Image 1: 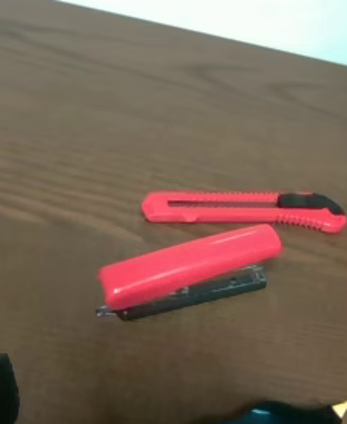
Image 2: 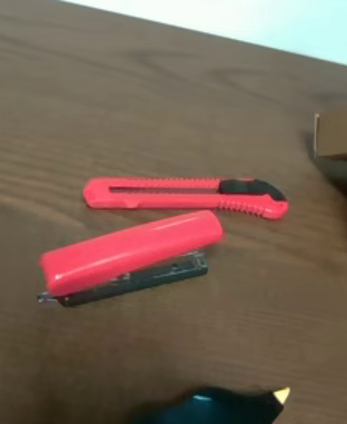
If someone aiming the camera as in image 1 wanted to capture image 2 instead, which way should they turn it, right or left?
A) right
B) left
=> A) right
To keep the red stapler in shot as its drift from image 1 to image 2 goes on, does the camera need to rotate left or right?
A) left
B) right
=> A) left
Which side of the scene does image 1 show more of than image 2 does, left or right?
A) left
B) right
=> A) left
